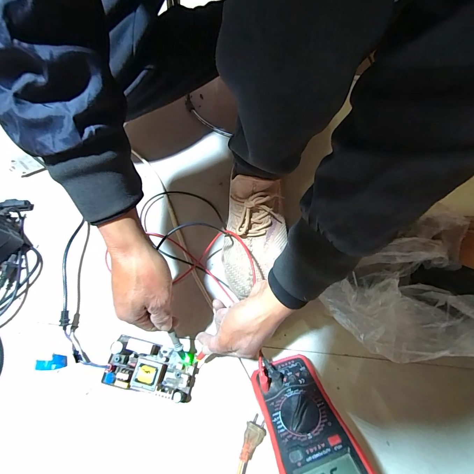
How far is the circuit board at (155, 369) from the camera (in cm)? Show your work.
Opposite edges: (109, 356), (195, 378)
Real size ≈ 12.8 cm
Size in pixels = sqrt((195 - 109)^2 + (378 - 356)^2) = 89 px
Focal length ≈ 270 px
Depth = focal length * real size / size in pixels = 270 * 12.8 / 89 = 38.8 cm
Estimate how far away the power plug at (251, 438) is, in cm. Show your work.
Opposite edges: (257, 414), (245, 462)
Real size ≈ 6.7 cm
Size in pixels = sqrt((257 - 245)^2 + (462 - 414)^2) = 49 px
Depth = focal length * real size / size in pixels = 270 * 6.7 / 49 = 36.9 cm
